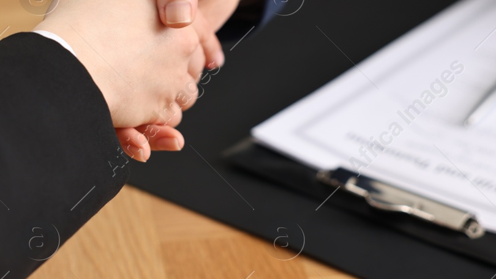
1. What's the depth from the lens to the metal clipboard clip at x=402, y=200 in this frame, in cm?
It's about 75.8 cm away.
